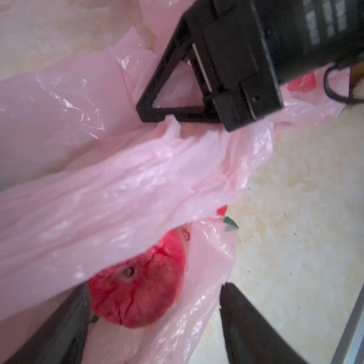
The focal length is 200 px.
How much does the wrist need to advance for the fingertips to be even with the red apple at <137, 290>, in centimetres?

2 centimetres

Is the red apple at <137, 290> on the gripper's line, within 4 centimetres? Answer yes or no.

yes

